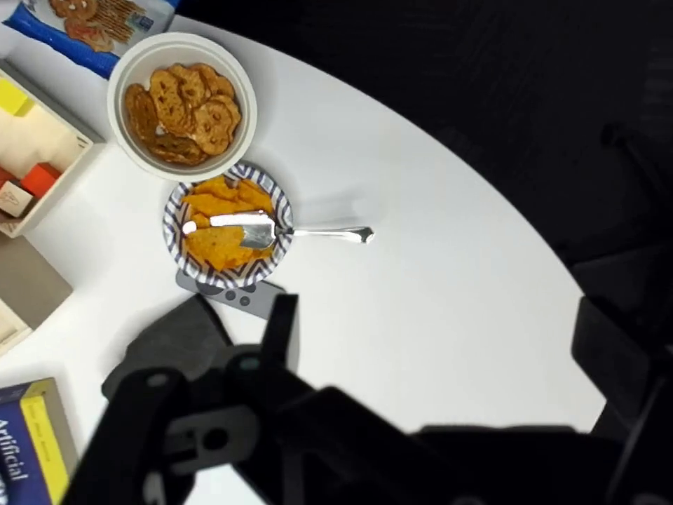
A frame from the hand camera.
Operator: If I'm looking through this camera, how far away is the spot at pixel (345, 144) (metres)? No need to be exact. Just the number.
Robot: 0.65
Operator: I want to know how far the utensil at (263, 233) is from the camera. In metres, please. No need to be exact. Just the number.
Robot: 0.63
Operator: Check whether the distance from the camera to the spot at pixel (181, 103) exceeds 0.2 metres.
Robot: Yep
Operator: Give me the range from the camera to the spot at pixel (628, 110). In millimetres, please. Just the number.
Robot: 1564
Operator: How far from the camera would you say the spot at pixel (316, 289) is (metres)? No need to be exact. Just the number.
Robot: 0.68
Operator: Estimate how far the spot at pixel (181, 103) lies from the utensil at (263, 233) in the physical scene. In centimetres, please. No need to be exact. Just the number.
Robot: 18
